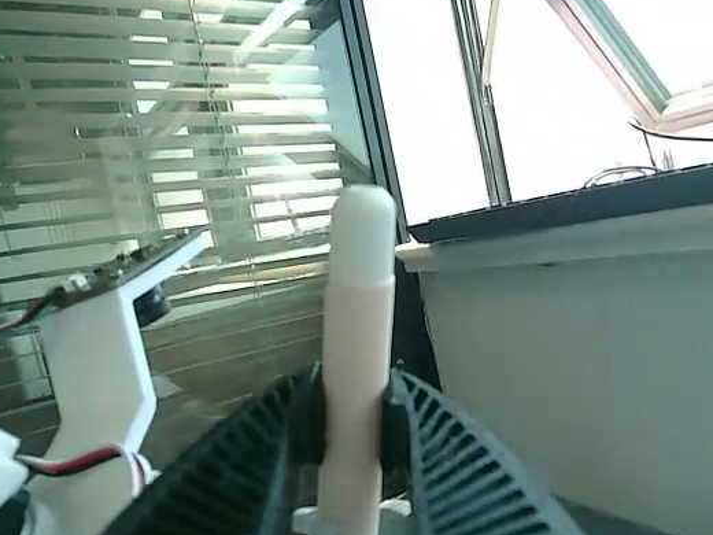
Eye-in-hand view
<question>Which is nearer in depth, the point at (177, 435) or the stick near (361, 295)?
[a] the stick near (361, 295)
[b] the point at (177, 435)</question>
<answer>a</answer>
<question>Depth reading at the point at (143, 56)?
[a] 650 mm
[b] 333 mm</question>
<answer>a</answer>
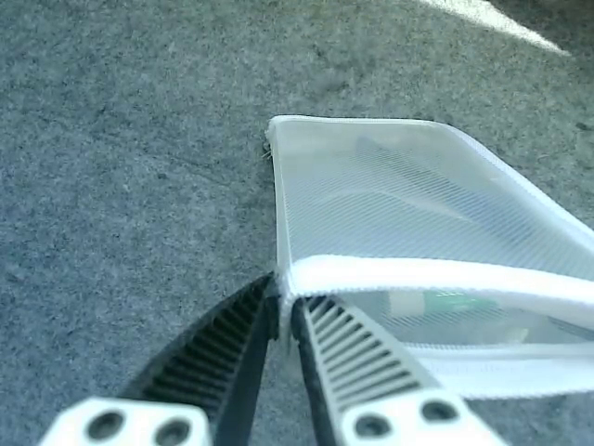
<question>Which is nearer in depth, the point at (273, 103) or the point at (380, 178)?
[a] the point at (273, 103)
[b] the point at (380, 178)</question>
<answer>b</answer>
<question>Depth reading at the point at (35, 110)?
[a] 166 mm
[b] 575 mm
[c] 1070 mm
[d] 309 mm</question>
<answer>d</answer>
